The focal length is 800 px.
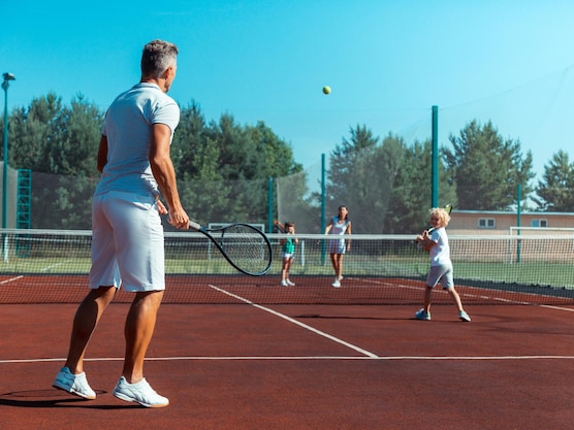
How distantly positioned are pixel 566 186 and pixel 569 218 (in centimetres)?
91

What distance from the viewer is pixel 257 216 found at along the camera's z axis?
26.1m

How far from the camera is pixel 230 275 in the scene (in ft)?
61.5

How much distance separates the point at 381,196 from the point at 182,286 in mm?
7458

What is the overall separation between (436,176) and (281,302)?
5.95 meters

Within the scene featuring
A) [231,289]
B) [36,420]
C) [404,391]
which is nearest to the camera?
[36,420]

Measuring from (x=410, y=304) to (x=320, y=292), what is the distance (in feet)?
9.36

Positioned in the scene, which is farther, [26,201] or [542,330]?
[26,201]

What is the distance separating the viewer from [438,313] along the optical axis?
9.59 meters

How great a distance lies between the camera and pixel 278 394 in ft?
14.3

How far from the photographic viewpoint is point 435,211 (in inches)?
348

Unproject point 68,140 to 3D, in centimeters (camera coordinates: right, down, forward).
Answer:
(-889, -302, 3247)

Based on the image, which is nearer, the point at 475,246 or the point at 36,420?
the point at 36,420

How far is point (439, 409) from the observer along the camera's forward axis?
158 inches

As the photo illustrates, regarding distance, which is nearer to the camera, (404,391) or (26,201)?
(404,391)

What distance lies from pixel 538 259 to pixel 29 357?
49.8ft

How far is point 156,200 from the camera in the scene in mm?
3997

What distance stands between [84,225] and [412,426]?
21.2 meters

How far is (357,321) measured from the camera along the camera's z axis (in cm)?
860

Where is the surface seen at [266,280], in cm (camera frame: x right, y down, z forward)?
(-43, 141, 1703)

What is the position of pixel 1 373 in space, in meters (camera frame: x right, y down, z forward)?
(-1.77, 0.99, 4.96)

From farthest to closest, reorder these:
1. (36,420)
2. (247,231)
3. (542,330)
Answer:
1. (542,330)
2. (247,231)
3. (36,420)

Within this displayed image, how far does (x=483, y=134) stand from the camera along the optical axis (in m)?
18.8
